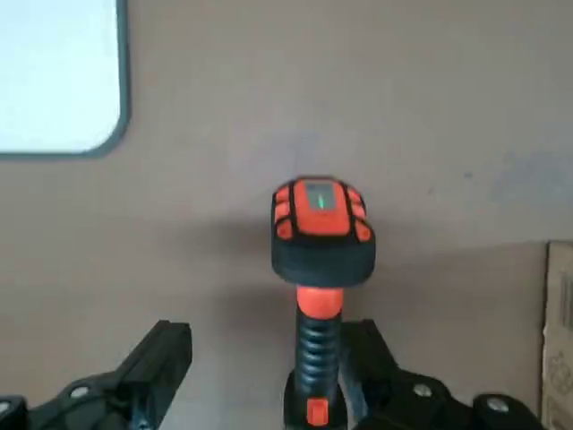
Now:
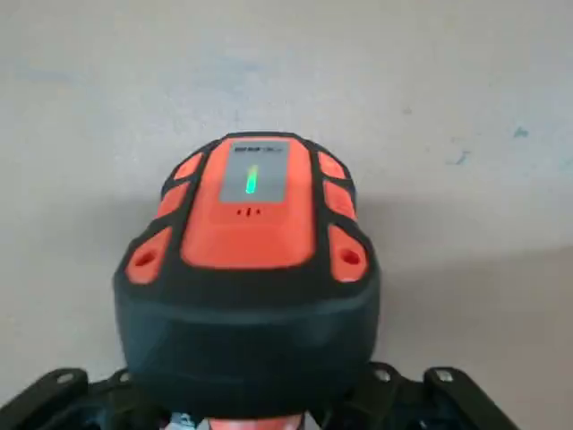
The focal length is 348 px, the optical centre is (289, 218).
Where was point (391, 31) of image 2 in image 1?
[387, 114]
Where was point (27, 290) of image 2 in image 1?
[167, 266]
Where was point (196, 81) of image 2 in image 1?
[271, 144]
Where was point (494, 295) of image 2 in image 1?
[454, 275]
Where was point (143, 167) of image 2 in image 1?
[238, 194]
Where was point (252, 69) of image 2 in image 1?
[304, 137]
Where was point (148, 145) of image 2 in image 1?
[242, 181]
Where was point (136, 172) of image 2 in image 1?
[234, 197]
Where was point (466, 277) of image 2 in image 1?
[435, 263]
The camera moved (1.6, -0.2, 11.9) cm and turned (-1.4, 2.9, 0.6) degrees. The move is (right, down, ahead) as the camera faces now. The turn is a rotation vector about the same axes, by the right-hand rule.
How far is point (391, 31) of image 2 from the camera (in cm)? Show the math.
Match in image 1: (387, 114)
Lens distortion: small
Without the rotation = (387, 114) rotated by (1.4, -2.9, -0.6) degrees = (368, 105)
Disparity in y = 105 - 31 = 74 px
Pixels from centre = 105 - 218 = -113 px
Depth = (focal length × move down - pixels from centre × move ahead) / disparity = (348 × (-0.2) - (-113) × 11.9) / 74 = (-69.6 - (-1344.7)) / 74 = 1275.1 / 74 = 17.2 cm
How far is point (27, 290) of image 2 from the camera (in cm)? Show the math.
Match in image 1: (167, 266)
Lens distortion: small
Without the rotation = (167, 266) rotated by (1.4, -2.9, -0.6) degrees = (148, 260)
Disparity in x = 148 - 27 = 121 px
Pixels from centre = 148 - 289 = -141 px
Depth = (focal length × move right - pixels from centre × move ahead) / disparity = (348 × 1.6 - (-141) × 11.9) / 121 = (556.8 - (-1677.9)) / 121 = 2234.7 / 121 = 18.5 cm
